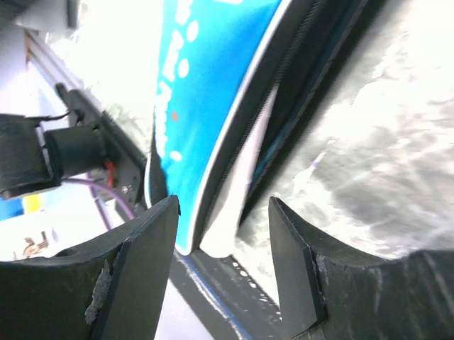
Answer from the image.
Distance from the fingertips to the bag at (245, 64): 7.4 cm.
